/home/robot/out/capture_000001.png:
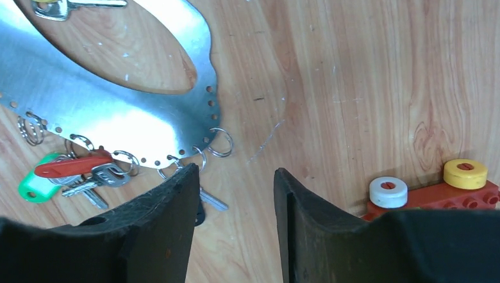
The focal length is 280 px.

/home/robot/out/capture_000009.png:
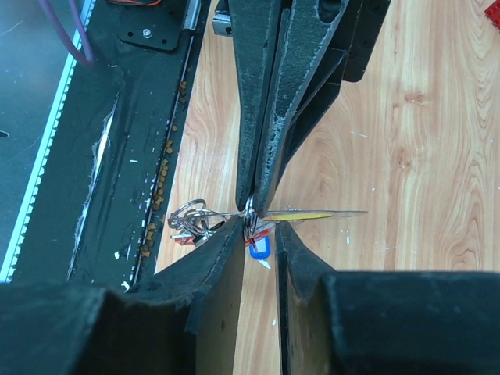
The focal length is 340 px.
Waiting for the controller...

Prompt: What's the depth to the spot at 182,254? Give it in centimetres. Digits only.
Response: 37.6

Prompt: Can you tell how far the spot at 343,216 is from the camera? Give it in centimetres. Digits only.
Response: 39.3

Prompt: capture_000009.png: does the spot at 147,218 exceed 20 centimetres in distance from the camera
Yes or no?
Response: Yes.

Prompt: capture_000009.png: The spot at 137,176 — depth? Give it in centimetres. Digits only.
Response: 38.6

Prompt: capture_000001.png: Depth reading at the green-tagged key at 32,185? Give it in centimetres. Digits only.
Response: 19.6

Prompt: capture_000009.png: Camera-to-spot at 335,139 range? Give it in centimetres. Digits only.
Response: 40.8

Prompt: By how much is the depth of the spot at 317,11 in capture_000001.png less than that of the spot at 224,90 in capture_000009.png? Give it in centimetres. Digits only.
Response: 23.4

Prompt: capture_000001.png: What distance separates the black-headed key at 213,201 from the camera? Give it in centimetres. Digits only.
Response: 22.1

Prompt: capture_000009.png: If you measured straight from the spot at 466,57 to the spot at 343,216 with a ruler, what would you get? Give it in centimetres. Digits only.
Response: 28.9

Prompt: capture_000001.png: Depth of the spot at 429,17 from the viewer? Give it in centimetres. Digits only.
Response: 18.5

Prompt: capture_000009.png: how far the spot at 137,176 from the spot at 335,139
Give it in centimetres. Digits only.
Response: 23.8

